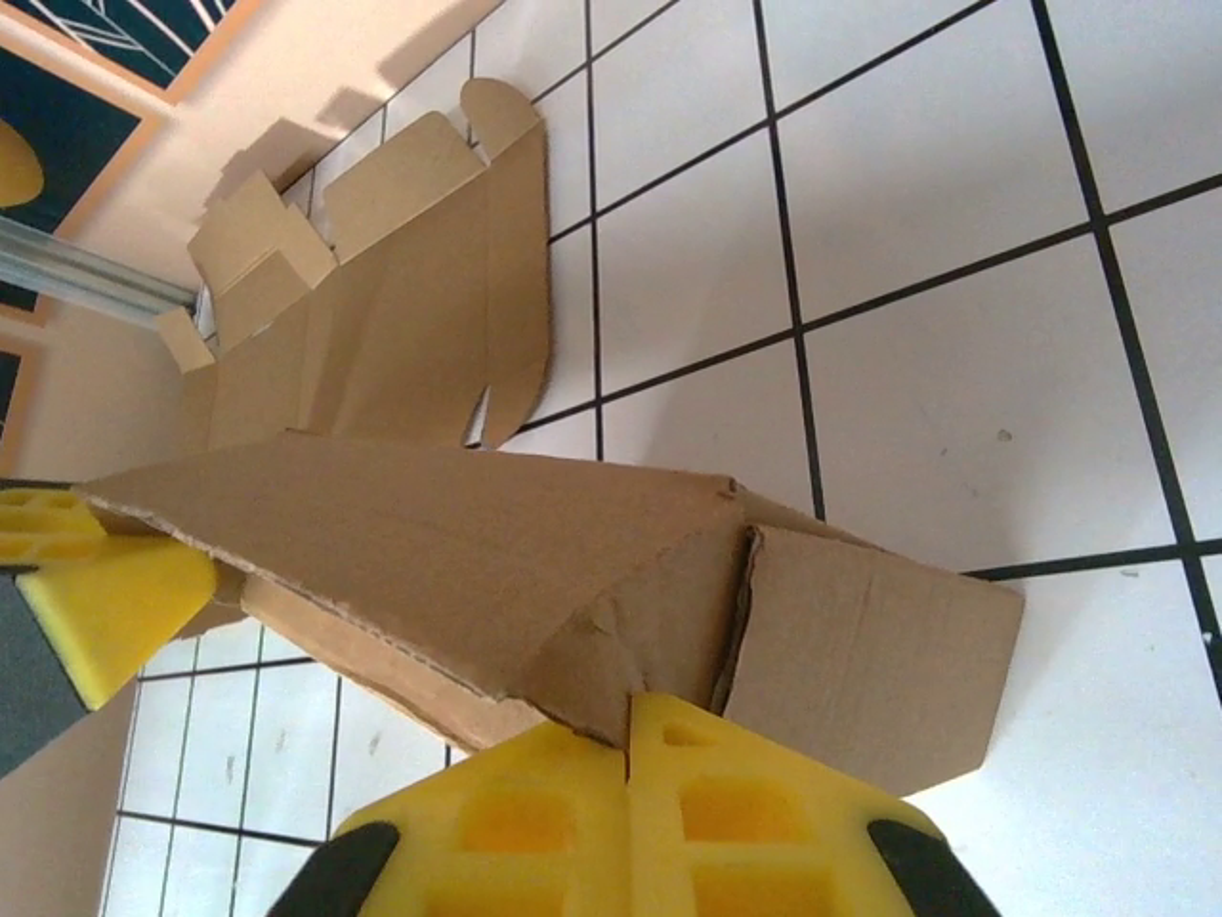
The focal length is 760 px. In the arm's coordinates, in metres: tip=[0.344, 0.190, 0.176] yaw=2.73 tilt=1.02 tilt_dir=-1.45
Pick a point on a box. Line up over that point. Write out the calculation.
Box: at (379, 339)
Spot straight below the gripper: (861, 742)
Offset right in the image ≈ -0.319 m
Offset up in the image ≈ 0.247 m
Image right, in the arm's axes = (cos(yaw), sin(yaw)) = (cos(2.73), sin(2.73)) = (-0.916, 0.400)
Image up, in the arm's axes = (-sin(yaw), cos(yaw)) = (-0.400, -0.916)
Move = offset right * image right + offset up * image up = -0.319 * (-0.916, 0.400) + 0.247 * (-0.400, -0.916) = (0.193, -0.354) m
Goal = tip + move = (0.344, 0.190) + (0.193, -0.354) = (0.537, -0.164) m
Length of the move = sqrt(0.193^2 + (-0.354)^2) = 0.403 m
Lined up already (within 0.02 m)? 0.403 >= 0.02, so no
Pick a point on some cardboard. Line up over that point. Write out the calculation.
Cardboard: at (468, 581)
Spot straight below the gripper: (861, 742)
Offset right in the image ≈ -0.011 m
Offset up in the image ≈ 0.019 m
Image right, in the arm's axes = (cos(yaw), sin(yaw)) = (cos(2.73), sin(2.73)) = (-0.916, 0.400)
Image up, in the arm's axes = (-sin(yaw), cos(yaw)) = (-0.400, -0.916)
Move = offset right * image right + offset up * image up = -0.011 * (-0.916, 0.400) + 0.019 * (-0.400, -0.916) = (0.002, -0.022) m
Goal = tip + move = (0.344, 0.190) + (0.002, -0.022) = (0.346, 0.168) m
Length of the move = sqrt(0.002^2 + (-0.022)^2) = 0.022 m
Lined up already (within 0.02 m)? 0.022 >= 0.02, so no
